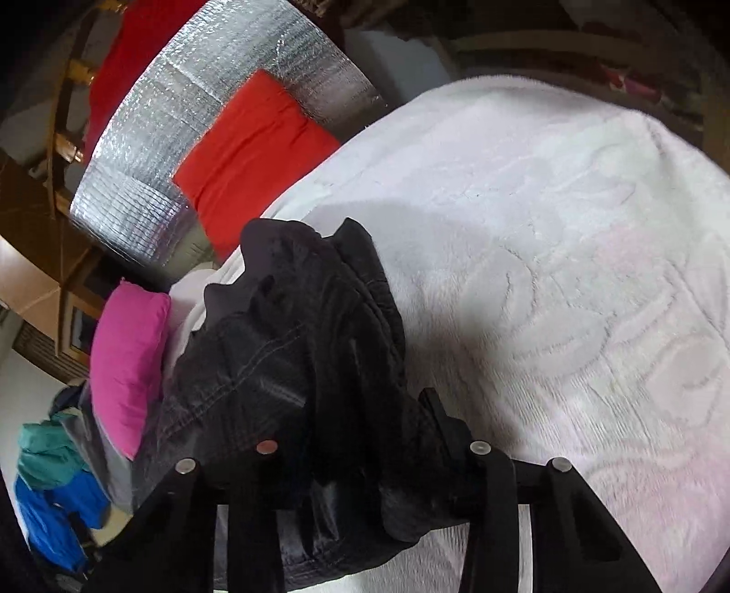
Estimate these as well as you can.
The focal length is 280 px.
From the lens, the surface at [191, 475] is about 61 millimeters away.
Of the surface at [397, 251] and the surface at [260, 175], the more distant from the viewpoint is the surface at [260, 175].
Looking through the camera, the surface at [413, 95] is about 586 millimeters away.
